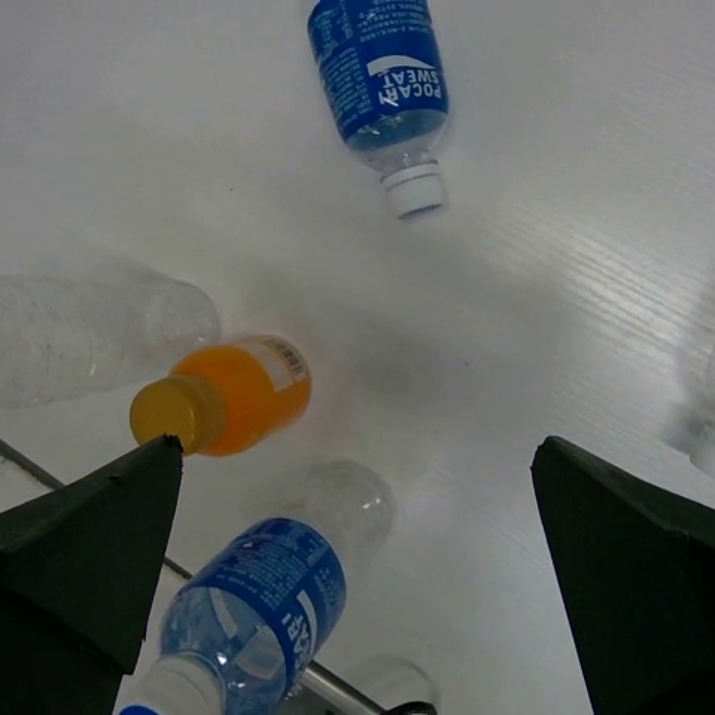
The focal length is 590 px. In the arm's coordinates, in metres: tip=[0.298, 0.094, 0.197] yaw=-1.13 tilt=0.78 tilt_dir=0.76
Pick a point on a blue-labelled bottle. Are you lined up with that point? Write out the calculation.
Blue-labelled bottle: pixel (374, 45)
Where the gripper would land if lowered straight down: (464, 359)
Offset right in the picture ≈ -0.038 m
Offset up in the picture ≈ 0.159 m
Picture right, in the arm's axes = (cos(yaw), sin(yaw)) = (cos(-1.13), sin(-1.13)) = (0.427, -0.904)
Picture up, in the arm's axes = (-sin(yaw), cos(yaw)) = (0.904, 0.427)
Move = offset right × picture right + offset up × picture up = -0.038 × (0.427, -0.904) + 0.159 × (0.904, 0.427) = (0.128, 0.102) m
New position = tip + move = (0.298, 0.094) + (0.128, 0.102) = (0.426, 0.196) m
Length of the move = √(0.128² + 0.102²) = 0.164 m
Lined up (within 0.02 m)? 0.164 ≥ 0.02, so no
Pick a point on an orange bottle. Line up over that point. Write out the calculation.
Orange bottle: pixel (228, 395)
Where the gripper would land if lowered straight down: (464, 359)
Offset right in the picture ≈ -0.110 m
Offset up in the picture ≈ -0.012 m
Picture right, in the arm's axes = (cos(yaw), sin(yaw)) = (cos(-1.13), sin(-1.13)) = (0.427, -0.904)
Picture up, in the arm's axes = (-sin(yaw), cos(yaw)) = (0.904, 0.427)
Move = offset right × picture right + offset up × picture up = -0.110 × (0.427, -0.904) + (-0.012) × (0.904, 0.427) = (-0.058, 0.094) m
New position = tip + move = (0.298, 0.094) + (-0.058, 0.094) = (0.240, 0.188) m
Length of the move = √((-0.058)² + 0.094²) = 0.110 m
Already lined up (within 0.02 m)? 0.110 ≥ 0.02, so no
